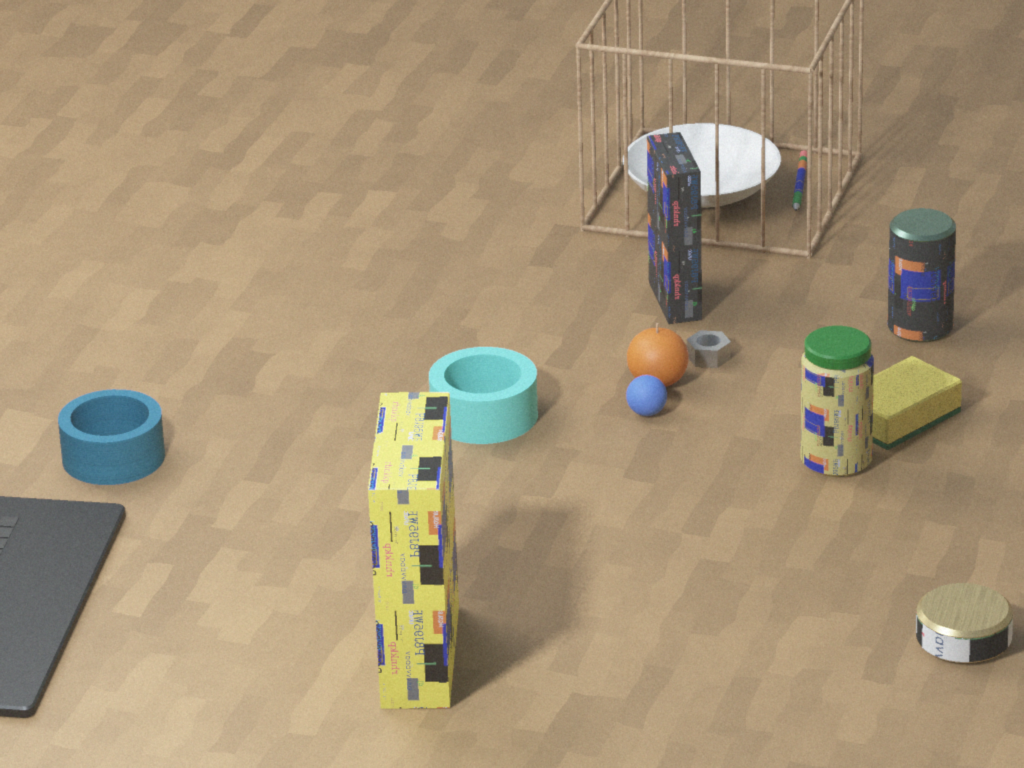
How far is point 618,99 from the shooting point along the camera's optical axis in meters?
4.296

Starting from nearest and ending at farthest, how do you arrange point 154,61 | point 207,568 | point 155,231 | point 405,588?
1. point 405,588
2. point 207,568
3. point 155,231
4. point 154,61

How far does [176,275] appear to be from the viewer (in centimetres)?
416.8

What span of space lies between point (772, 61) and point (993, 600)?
97.2 cm

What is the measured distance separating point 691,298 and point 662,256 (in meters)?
0.052

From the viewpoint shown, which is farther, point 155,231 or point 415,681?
point 155,231

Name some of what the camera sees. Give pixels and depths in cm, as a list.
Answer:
- can (921, 275): 395.6 cm

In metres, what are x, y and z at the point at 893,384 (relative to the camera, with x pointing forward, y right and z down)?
(3.858, 0.370, 0.000)

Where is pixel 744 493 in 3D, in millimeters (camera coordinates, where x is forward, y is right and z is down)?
(3763, 220, 104)

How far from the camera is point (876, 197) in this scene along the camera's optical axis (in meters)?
4.272

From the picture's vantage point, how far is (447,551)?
3.455 m

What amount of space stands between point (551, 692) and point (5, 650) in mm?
491

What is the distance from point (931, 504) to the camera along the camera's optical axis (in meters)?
3.737

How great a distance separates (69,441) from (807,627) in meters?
0.746

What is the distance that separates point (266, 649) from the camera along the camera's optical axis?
3.561m

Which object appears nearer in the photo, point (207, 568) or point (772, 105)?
point (207, 568)

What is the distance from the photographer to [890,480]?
377.6 cm

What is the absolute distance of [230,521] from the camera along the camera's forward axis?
374.8 centimetres
